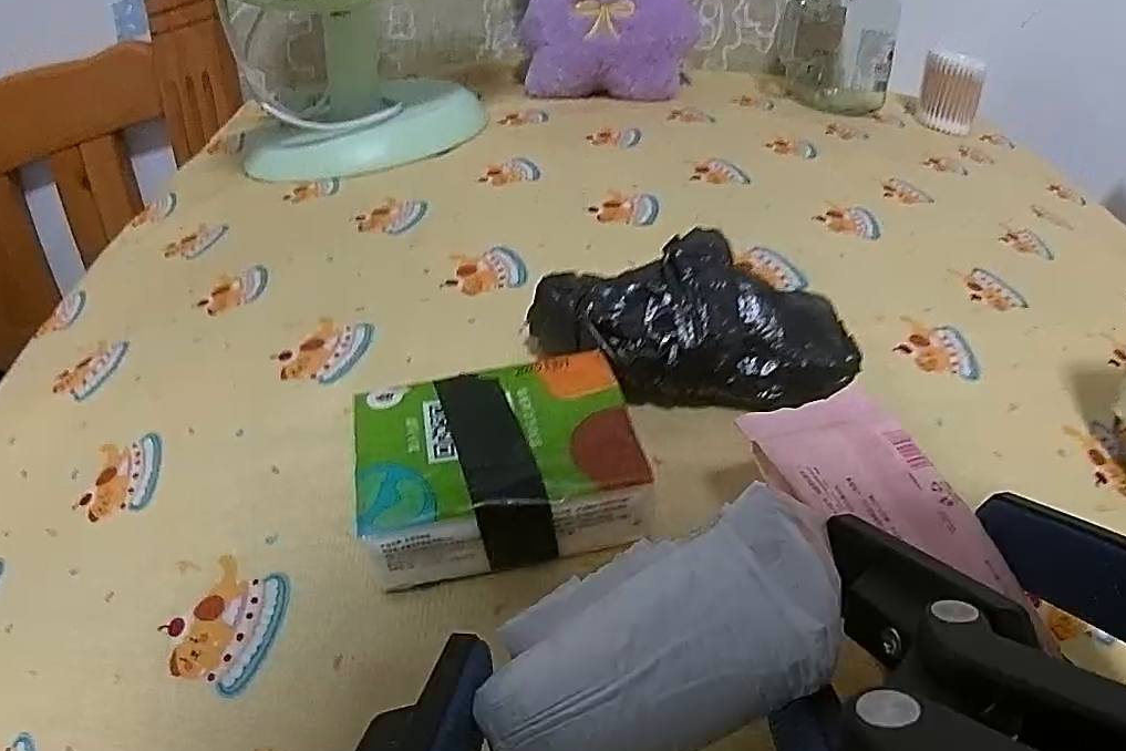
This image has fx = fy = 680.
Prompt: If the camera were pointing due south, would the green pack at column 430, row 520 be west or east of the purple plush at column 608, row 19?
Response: east

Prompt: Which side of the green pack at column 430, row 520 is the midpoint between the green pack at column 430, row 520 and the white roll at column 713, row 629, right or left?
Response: right

